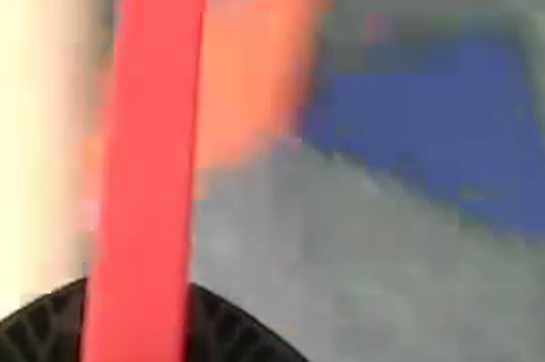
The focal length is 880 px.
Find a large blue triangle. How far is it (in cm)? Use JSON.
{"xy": [440, 114], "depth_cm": 18.0}
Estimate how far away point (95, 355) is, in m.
0.104
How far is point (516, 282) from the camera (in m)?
0.194
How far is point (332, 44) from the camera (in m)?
0.182
